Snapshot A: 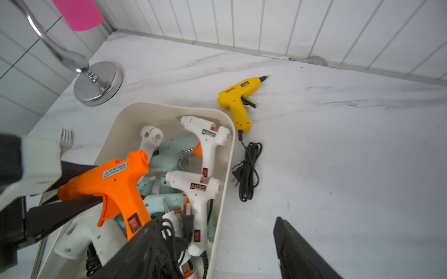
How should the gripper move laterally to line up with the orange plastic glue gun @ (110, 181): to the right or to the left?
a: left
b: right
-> a
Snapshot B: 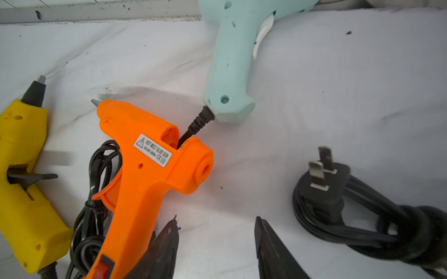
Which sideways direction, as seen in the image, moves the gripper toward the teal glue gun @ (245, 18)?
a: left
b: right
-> b
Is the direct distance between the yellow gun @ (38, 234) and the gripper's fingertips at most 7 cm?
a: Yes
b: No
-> b
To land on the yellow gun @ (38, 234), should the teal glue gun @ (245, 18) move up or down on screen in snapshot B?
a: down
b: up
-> a
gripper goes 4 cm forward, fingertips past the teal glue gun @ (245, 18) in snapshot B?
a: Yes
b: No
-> b
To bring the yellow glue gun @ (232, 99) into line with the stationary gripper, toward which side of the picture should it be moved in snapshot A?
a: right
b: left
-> b
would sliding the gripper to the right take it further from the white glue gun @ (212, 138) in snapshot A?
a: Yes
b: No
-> a
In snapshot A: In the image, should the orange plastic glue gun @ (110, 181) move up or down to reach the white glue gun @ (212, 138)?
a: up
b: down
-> a
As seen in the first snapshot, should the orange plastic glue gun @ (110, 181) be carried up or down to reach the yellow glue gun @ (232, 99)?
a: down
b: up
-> b
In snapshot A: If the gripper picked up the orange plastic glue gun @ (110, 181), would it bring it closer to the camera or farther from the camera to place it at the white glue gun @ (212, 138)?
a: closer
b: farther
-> b
